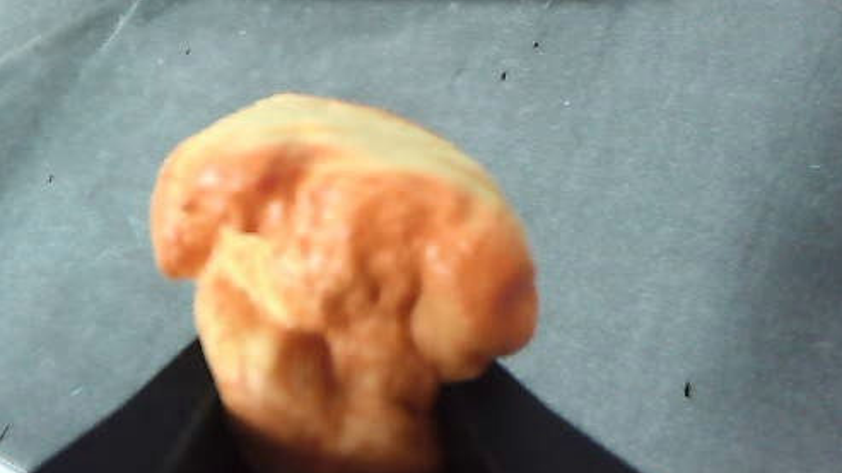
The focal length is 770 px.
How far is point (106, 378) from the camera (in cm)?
41.7
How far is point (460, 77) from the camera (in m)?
0.396
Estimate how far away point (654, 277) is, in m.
0.311
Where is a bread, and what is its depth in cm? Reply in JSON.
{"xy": [340, 280], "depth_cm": 8.2}
